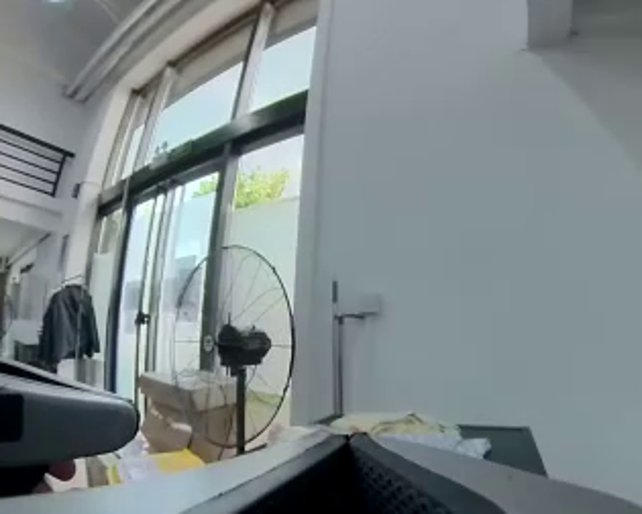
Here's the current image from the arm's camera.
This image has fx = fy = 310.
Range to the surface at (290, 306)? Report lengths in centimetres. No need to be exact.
144 cm.
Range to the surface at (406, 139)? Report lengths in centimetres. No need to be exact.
128 cm.
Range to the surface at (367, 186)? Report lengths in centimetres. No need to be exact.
132 cm.
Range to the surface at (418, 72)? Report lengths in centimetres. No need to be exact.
133 cm.
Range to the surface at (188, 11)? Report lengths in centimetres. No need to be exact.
287 cm.
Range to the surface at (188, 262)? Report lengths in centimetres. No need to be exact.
227 cm.
